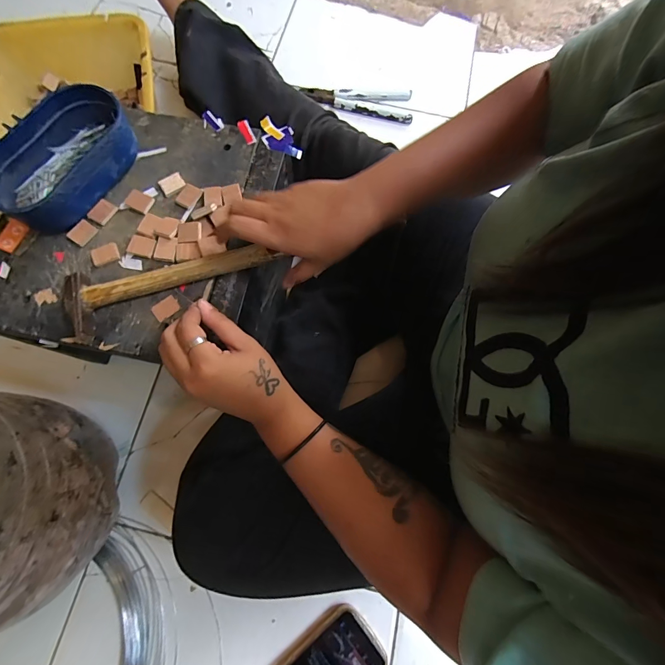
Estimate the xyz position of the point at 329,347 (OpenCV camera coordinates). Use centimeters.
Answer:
(-0.4, 2.1, 47.0)

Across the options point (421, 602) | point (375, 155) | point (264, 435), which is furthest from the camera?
point (375, 155)

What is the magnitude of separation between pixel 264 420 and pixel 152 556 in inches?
12.58

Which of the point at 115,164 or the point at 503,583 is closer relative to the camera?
the point at 503,583

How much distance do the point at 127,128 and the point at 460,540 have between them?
0.477 m

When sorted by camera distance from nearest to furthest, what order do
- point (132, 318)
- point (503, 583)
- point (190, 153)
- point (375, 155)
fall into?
1. point (503, 583)
2. point (132, 318)
3. point (190, 153)
4. point (375, 155)

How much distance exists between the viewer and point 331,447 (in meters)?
0.290

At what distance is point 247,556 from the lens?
32.2cm

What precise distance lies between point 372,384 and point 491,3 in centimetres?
108.2

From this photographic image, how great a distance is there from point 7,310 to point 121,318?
4.30 inches

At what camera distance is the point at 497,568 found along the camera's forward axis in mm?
204

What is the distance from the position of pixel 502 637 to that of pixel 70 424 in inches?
17.65

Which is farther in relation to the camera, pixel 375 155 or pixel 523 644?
pixel 375 155

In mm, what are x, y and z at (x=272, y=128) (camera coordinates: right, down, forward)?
(-67, -230, 394)

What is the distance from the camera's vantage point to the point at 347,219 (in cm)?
27.8

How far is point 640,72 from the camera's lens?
0.629 ft

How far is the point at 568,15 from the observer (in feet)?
2.984

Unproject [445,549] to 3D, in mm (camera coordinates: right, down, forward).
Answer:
(81, 157, 252)

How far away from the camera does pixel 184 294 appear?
1.129 feet

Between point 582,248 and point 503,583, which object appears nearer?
point 582,248

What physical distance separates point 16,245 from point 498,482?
47.1 cm

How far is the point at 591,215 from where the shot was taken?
0.171m

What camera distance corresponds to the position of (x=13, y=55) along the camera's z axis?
561 millimetres
